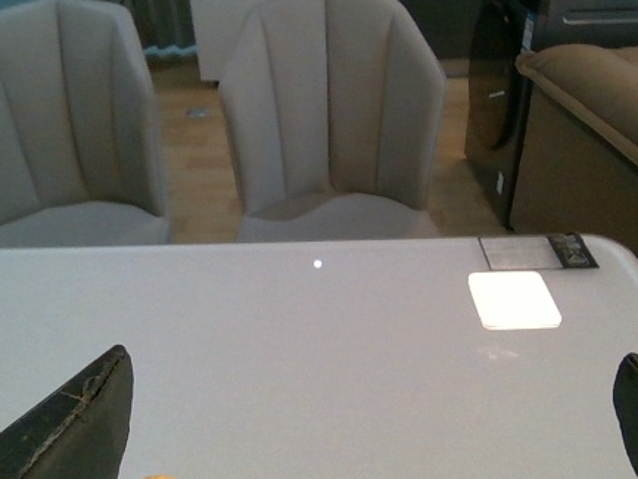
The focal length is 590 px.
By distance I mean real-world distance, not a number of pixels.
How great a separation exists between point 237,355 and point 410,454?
207mm

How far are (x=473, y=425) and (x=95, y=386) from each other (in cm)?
49.6

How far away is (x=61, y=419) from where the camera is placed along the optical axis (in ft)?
0.26

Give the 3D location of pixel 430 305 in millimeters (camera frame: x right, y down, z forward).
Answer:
(129, 76, 674)

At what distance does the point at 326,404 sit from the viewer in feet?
1.82

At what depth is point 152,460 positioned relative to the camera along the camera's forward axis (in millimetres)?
492

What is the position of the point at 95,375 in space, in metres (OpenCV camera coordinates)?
(-0.034, 0.021, 0.089)

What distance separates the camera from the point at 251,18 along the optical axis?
1142 millimetres

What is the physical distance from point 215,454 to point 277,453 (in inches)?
2.07

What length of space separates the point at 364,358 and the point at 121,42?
887mm

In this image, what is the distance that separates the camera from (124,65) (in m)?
1.19

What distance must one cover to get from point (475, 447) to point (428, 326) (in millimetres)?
163

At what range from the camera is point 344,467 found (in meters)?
0.49

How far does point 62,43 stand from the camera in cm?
120.4

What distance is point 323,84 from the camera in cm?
120.5

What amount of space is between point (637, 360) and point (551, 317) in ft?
1.97

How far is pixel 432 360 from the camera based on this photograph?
0.60 m

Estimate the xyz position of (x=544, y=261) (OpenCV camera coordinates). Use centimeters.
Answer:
(28.6, 2.8, 74.0)
